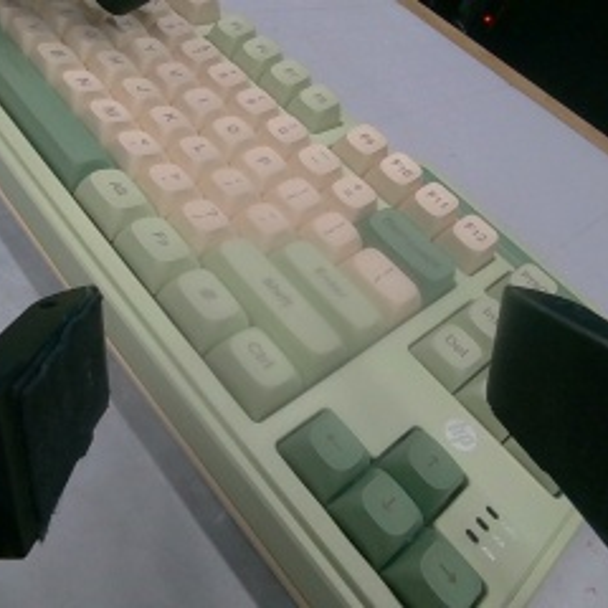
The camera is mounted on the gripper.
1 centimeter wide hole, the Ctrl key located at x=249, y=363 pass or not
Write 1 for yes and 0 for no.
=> 0
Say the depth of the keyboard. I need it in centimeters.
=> 17 centimeters
